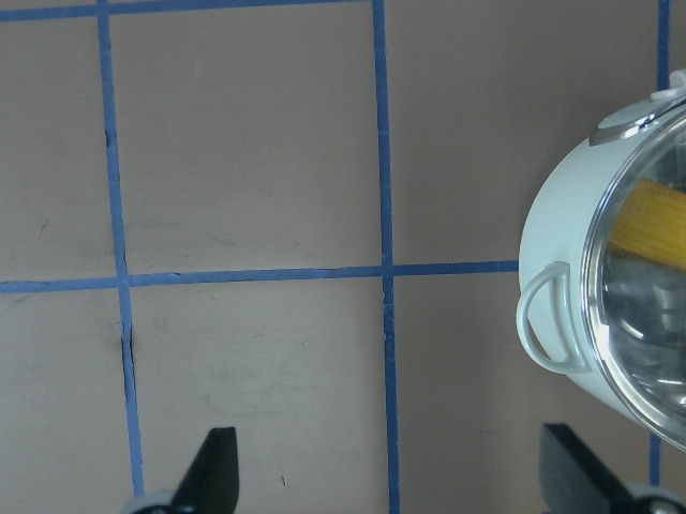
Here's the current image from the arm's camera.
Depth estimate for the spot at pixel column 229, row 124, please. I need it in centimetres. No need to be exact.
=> around 43 cm
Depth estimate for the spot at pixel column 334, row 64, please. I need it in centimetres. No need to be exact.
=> around 43 cm
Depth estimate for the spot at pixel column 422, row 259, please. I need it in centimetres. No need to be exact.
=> around 44 cm
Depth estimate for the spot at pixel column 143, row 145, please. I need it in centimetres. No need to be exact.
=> around 44 cm
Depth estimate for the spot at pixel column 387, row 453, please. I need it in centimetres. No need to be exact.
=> around 46 cm
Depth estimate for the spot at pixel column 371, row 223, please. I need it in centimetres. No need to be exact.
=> around 44 cm
